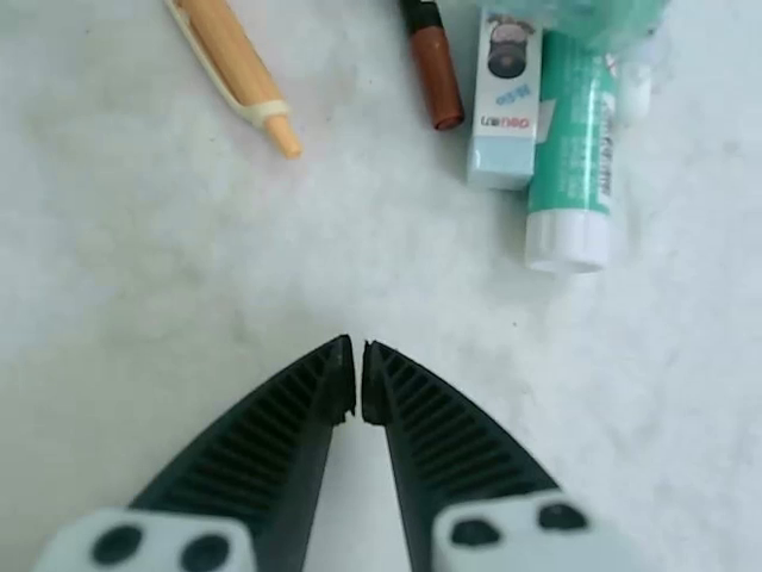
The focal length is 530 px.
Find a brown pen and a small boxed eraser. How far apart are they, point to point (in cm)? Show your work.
Brown pen: pixel (431, 66), depth ~ 13.5 cm
Small boxed eraser: pixel (506, 101), depth ~ 12.5 cm
Offset in the image plane ~ 2.1 cm
Depth offset = 13.5 - 12.5 = 1.0 cm
Distance = sqrt(offset in the image plane**2 + depth offset**2) = sqrt(2.1**2 + 1.0**2) = 2.3 cm
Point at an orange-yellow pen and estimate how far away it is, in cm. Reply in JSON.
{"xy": [232, 60], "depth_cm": 13.3}
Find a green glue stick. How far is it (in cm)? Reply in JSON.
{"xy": [578, 167], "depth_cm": 12.0}
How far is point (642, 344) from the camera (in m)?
0.134
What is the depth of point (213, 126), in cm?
14.2
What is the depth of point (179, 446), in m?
0.132
